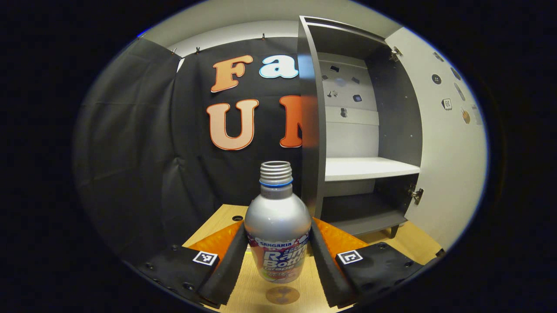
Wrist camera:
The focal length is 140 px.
Query: Next: depth of the spot at column 204, row 88 minus depth of the spot at column 345, row 63. (in mm) Leave out the unit.
Result: 225
Query: Tell me how far it is between the spot at column 379, row 178 and the spot at column 204, row 88. (in mm) Leave out the unit.
Result: 1165
Query: distance from the spot at column 176, row 210 to the spot at column 165, row 206? (in mm) Leave out the unit.
Result: 92
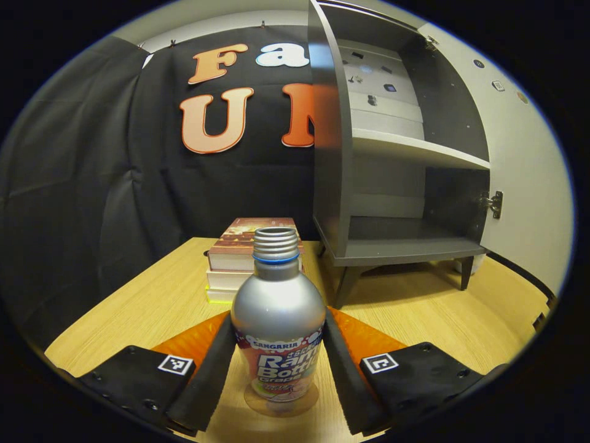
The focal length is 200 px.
Query: Next: depth of the spot at column 233, row 173 minus depth of the spot at column 363, row 304. (in mm) Leave out the unit.
Result: 363
Query: Tell me how far it is between the spot at column 233, row 173 and the spot at column 431, row 224. (in mm) Leave out the unit.
Result: 708
Query: distance from the spot at column 190, row 326 to the spot at column 291, row 190? (in mm) Leave out the unit.
Result: 582
